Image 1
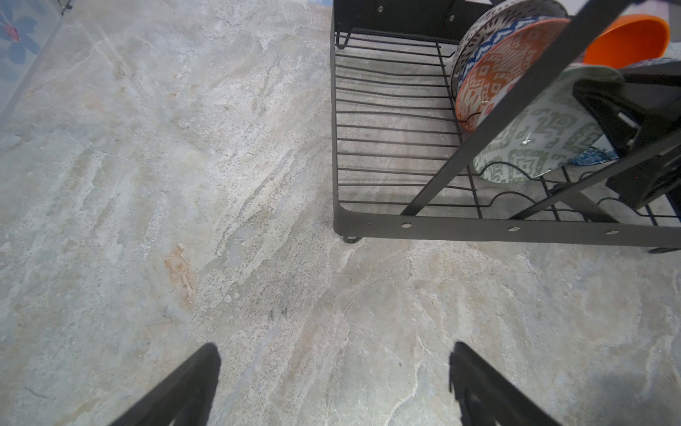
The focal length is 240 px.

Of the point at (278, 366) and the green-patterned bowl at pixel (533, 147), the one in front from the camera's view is the point at (278, 366).
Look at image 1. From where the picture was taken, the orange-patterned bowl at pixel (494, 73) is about 9.4 inches away.
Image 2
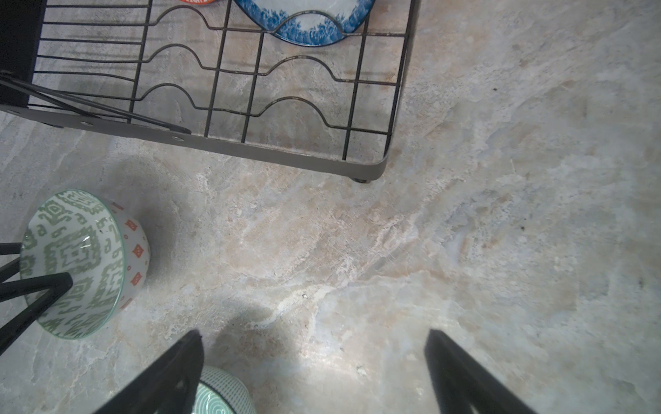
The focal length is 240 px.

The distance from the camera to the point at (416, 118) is 8.2 inches.
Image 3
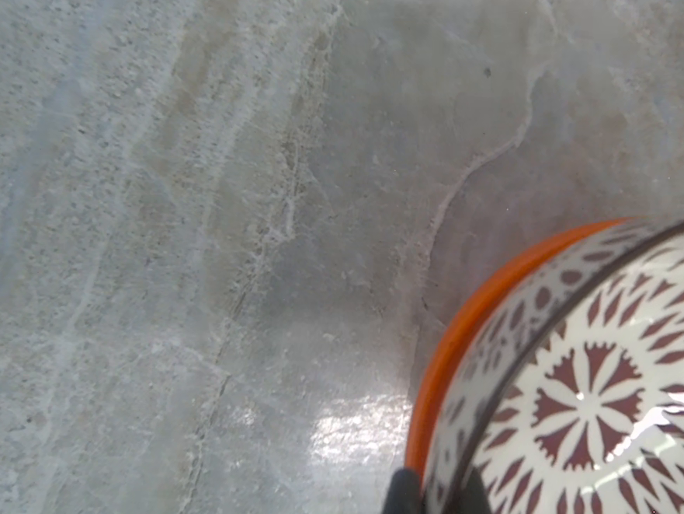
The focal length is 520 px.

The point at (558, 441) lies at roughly 5.6 inches from the camera.
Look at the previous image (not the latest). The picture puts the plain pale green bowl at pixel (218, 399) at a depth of 6.2 inches.
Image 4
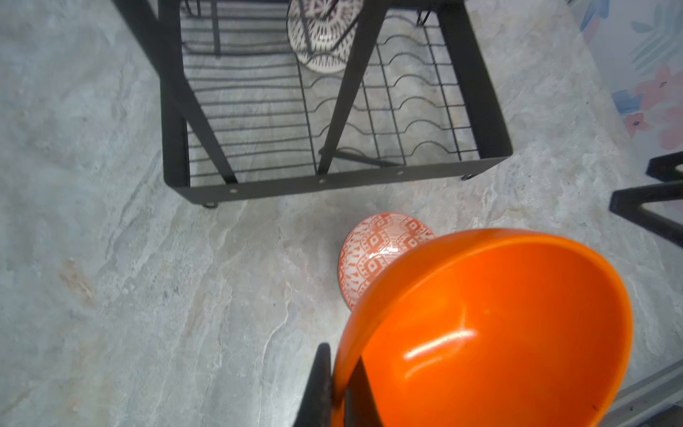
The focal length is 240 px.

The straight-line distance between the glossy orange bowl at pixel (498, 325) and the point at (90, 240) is 15.2 inches.
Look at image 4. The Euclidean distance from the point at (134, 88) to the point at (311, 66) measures 9.1 inches.
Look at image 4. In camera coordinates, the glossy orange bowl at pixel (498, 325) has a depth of 4.7 inches.
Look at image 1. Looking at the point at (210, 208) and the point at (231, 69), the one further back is the point at (231, 69).
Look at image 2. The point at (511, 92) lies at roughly 7.8 inches from the camera.
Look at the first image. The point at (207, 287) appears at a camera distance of 8.3 inches.
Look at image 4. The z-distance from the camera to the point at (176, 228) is 11.1 inches.
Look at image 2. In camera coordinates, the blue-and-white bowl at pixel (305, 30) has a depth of 8.3 inches.
